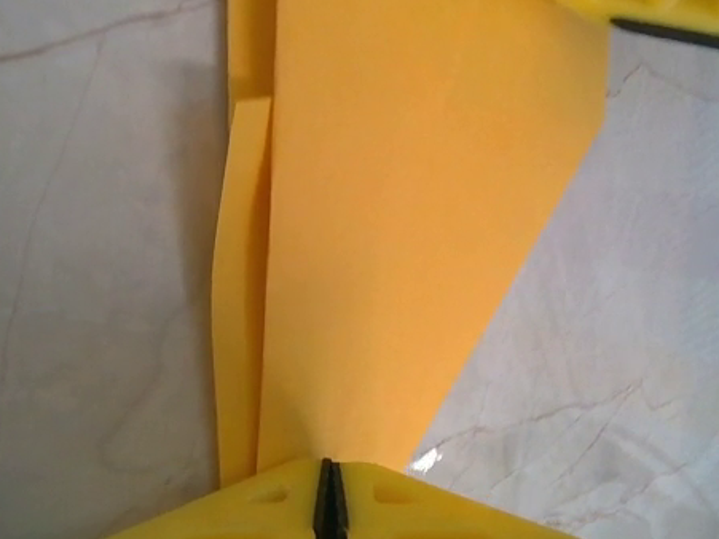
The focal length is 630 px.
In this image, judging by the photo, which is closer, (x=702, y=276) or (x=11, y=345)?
(x=11, y=345)

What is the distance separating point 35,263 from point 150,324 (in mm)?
15

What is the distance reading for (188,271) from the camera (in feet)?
0.245

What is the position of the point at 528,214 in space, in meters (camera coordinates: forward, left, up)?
(0.124, -0.033, 0.011)

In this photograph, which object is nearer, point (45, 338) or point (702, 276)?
point (45, 338)

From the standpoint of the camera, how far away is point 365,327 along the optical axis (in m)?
0.096

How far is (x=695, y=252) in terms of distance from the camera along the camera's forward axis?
0.193 meters

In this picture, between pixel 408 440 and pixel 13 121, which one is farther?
pixel 408 440

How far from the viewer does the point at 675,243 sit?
0.180 m

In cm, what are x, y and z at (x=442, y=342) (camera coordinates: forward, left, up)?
(11.1, -1.4, -1.3)

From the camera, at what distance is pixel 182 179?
0.072 m

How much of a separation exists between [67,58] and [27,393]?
0.114 ft

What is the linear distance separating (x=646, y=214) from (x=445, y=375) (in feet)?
0.274

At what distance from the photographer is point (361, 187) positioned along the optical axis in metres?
0.090

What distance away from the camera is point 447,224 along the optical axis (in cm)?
10.6

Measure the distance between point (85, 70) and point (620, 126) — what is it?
0.122m

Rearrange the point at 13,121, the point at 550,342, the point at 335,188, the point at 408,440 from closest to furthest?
the point at 13,121
the point at 335,188
the point at 408,440
the point at 550,342

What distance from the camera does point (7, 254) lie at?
0.060m

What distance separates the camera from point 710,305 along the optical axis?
20.9 centimetres

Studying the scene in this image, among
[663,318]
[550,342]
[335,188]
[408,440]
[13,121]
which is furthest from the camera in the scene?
[663,318]

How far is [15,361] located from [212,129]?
0.110 ft

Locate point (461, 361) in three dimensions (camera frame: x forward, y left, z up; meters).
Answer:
(0.117, -0.019, -0.017)
